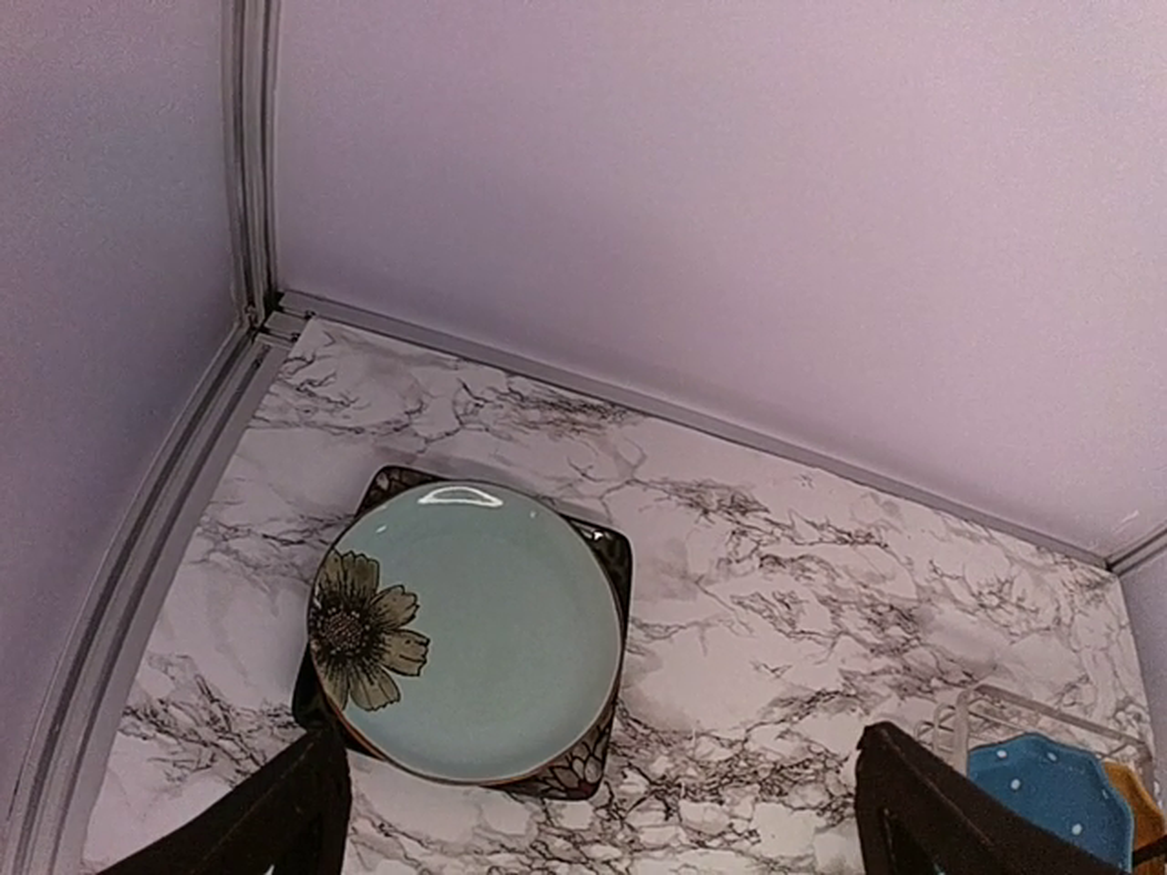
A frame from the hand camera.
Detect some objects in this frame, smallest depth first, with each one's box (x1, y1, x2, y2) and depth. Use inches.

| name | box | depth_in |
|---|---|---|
| blue plate | [968, 733, 1134, 871] | 11.0 |
| black square tray | [292, 467, 633, 800] | 13.2 |
| light green plate | [308, 481, 622, 784] | 14.6 |
| wire dish rack | [915, 684, 1162, 804] | 18.8 |

